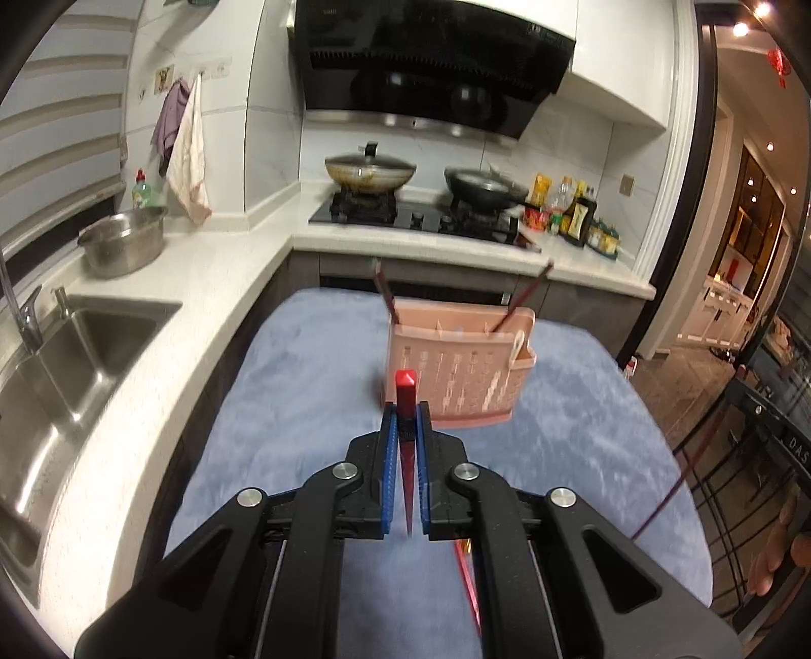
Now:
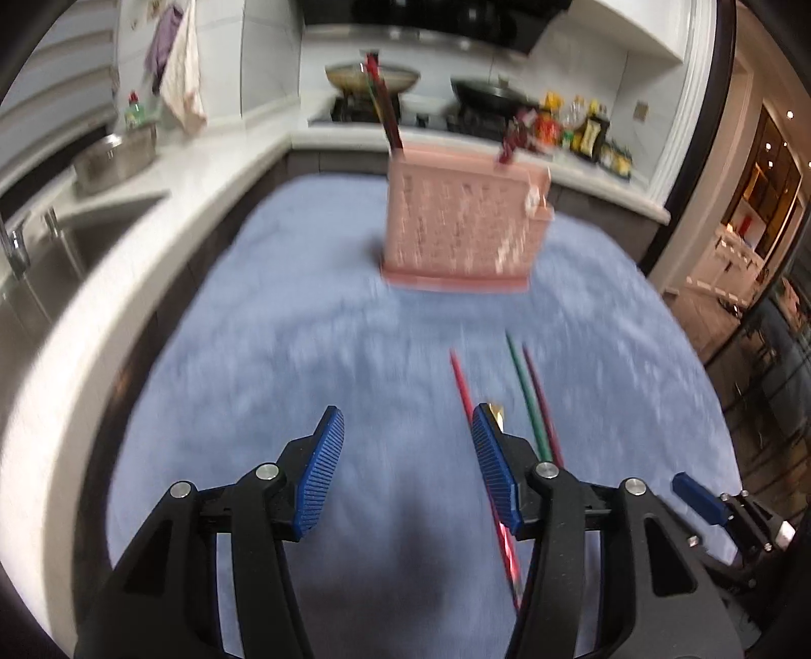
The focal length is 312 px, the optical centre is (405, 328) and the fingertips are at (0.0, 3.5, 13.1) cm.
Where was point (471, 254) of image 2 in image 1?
[460, 401]
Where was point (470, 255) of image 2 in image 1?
[459, 402]
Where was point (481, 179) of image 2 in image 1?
[470, 346]
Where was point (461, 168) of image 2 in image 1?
[453, 339]
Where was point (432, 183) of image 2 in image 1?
[428, 352]
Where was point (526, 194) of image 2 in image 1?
[510, 352]
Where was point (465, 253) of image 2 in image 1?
[455, 400]
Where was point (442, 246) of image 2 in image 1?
[436, 396]
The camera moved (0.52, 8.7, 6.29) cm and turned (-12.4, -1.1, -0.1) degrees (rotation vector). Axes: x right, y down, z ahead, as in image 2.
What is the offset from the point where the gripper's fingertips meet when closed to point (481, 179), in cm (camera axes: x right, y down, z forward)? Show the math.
Same point in image 1: (470, 346)
Lens distortion: too large to triangulate
Depth by eye ≈ 26.5 cm
Right of the camera ≈ 7.1 cm
Down from the camera ≈ -14.1 cm
From the fingertips = (right, down, depth) - fingertips = (7.1, -14.1, 26.5) - (0.0, 3.5, 13.1) = (7.1, -17.6, 13.4) cm
Between the fingers? no
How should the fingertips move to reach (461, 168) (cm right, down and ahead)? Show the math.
Same point in image 1: (453, 339)
Lens distortion: too large to triangulate
Depth by eye ≈ 25.6 cm
Right of the camera ≈ 5.1 cm
Down from the camera ≈ -14.7 cm
From the fingertips = (right, down, depth) - fingertips = (5.1, -14.7, 25.6) - (0.0, 3.5, 13.1) = (5.1, -18.2, 12.5) cm
Between the fingers? no
